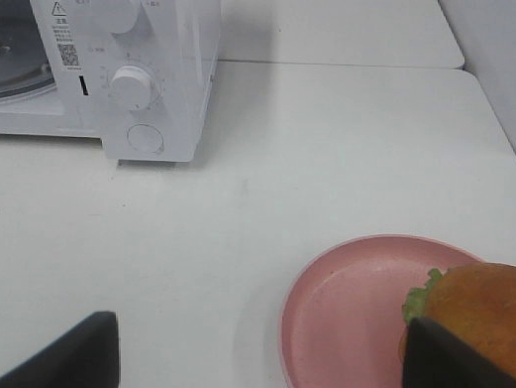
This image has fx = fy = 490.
Q1. I need the distance between the fingertips and the round pink plate at pixel (346, 343). [cm] No need to be exact.
A1. Looks like 27 cm.

Q2. Please estimate how far the burger at pixel (502, 316) lies ahead of the gripper tips along its pointing axis. [cm] No need to be exact.
A2. 13 cm ahead.

Q3. Measure the sideways offset of the burger at pixel (502, 316) from the jaws. [cm] No need to be exact.
A3. My estimate is 13 cm to the right.

